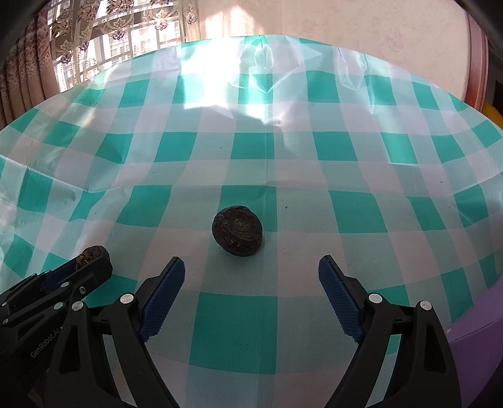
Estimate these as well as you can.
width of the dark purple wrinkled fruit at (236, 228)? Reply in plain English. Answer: The width across the dark purple wrinkled fruit at (236, 228) works out to 4.0 centimetres.
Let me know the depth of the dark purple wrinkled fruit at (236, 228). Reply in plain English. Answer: The distance from the camera to the dark purple wrinkled fruit at (236, 228) is 13.9 centimetres.
